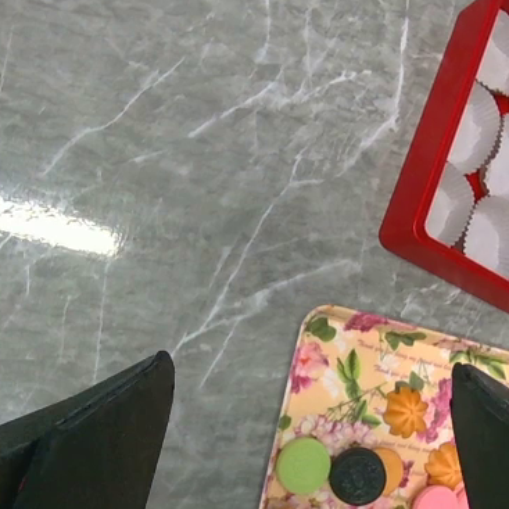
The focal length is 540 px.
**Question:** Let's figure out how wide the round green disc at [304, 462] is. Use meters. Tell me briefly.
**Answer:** About 0.043 meters.

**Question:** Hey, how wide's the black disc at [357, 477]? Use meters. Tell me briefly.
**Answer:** Something like 0.044 meters.

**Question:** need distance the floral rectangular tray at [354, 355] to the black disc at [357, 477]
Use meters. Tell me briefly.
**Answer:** About 0.097 meters.

